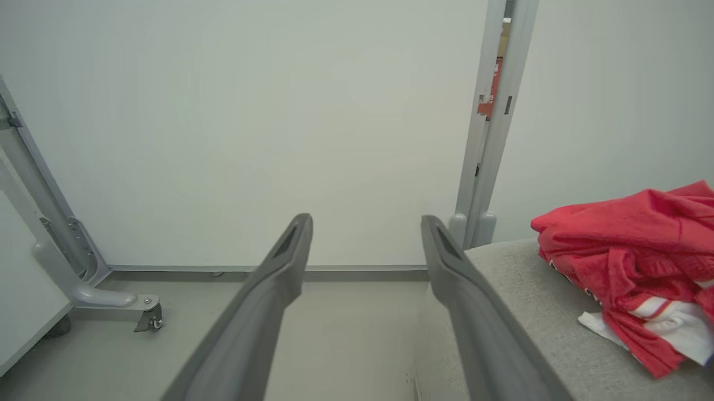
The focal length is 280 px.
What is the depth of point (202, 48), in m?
0.496
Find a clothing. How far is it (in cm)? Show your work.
Pixel: (628, 245)
Opposite edges: (620, 199), (657, 377)
Size in pixels = √((657 - 620)² + (377 - 199)²) = 182 px
True size ≈ 14.2 cm
Depth = focal length · true size / size in pixels = 280 · 14.2 / 182 = 21.8 cm
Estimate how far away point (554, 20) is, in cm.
46.5
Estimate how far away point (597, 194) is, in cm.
61.7
